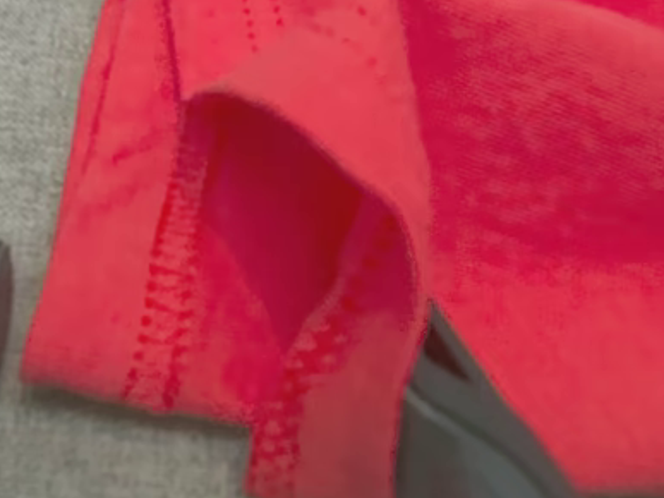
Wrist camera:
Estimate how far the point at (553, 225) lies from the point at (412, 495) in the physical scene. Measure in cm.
~4.7 centimeters.
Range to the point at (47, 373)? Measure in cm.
~9.3 centimeters.
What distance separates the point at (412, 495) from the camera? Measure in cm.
~8.9 centimeters.
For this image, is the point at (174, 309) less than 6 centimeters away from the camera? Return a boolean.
False
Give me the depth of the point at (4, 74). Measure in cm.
~11.7 centimeters.
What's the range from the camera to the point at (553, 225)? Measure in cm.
~12.1 centimeters.
